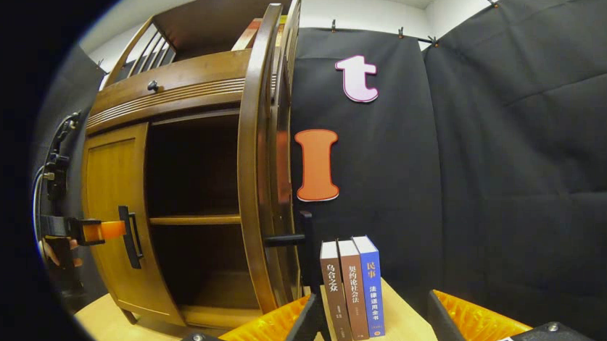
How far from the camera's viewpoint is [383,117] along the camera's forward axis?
1.020 meters

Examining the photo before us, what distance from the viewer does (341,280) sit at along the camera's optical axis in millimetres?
454

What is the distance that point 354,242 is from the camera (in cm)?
56.7

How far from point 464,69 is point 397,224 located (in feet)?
2.952

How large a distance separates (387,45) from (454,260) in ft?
4.419

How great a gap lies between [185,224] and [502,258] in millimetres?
968

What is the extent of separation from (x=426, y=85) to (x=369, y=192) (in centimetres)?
70.4

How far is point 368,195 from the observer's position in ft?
3.166

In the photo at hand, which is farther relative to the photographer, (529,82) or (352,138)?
(352,138)

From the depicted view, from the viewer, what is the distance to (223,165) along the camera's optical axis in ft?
2.728

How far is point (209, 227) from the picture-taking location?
0.834 m

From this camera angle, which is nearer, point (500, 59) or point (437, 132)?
point (500, 59)

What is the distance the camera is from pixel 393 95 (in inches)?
40.83

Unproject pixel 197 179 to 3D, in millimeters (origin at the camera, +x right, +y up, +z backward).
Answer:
(-410, -32, -825)

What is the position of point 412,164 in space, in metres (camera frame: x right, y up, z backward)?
(0.481, 0.035, -0.952)

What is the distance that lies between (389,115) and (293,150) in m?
0.487

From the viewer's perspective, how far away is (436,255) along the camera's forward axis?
863mm

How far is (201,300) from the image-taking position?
0.550m

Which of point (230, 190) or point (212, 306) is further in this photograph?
point (230, 190)

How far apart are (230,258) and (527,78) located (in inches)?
53.57

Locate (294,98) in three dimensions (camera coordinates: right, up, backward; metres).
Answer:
(-0.056, 0.386, -1.056)

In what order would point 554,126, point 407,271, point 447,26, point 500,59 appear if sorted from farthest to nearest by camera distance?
point 447,26 > point 407,271 > point 500,59 > point 554,126

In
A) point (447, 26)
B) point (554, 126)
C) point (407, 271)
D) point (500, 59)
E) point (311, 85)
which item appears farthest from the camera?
point (447, 26)
